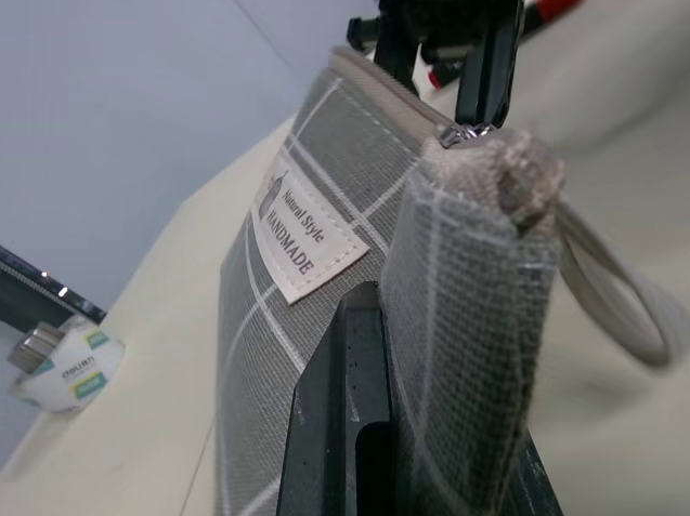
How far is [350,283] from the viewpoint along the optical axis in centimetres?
11.3

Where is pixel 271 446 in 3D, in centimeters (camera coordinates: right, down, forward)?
(-1.9, 4.8, 10.8)

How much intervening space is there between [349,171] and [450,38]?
84 millimetres

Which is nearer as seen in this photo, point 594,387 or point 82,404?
point 594,387

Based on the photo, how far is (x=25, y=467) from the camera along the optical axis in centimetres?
40.5

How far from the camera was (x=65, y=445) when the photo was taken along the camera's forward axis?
1.242 ft

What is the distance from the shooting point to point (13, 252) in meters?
0.731

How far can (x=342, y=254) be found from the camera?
0.121 m

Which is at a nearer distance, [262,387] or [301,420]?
[301,420]

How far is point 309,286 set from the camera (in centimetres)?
12.6

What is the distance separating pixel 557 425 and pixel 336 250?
7.9 centimetres

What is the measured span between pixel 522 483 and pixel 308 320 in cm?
7.0

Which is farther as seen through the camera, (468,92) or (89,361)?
(89,361)

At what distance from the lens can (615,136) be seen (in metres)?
0.184

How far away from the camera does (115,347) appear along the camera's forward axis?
44.0 cm

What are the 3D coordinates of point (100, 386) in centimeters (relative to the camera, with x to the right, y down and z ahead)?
(-23.7, 12.5, 41.1)

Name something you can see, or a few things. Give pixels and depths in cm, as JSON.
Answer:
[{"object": "white label", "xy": [310, 239], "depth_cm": 13.5}]

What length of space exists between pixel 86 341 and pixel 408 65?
1.324 feet
